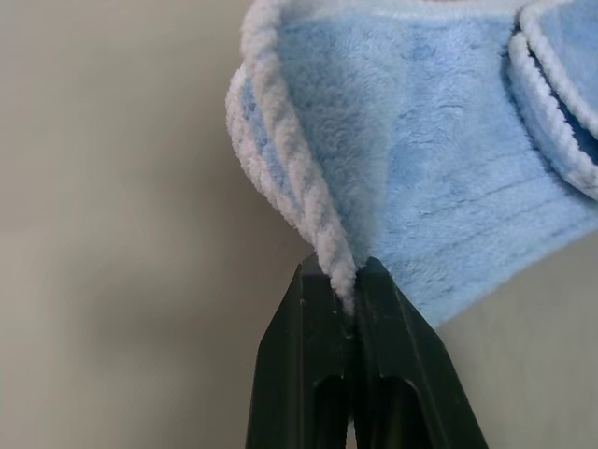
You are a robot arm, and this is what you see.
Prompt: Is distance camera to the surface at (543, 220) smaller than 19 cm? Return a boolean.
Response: True

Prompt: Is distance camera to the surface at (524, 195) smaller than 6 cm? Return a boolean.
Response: False

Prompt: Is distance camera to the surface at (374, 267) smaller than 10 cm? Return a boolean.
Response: True

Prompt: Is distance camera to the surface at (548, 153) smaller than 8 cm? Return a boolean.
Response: False

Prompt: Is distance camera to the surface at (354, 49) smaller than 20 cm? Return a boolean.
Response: True

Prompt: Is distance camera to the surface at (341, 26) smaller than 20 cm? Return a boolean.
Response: True

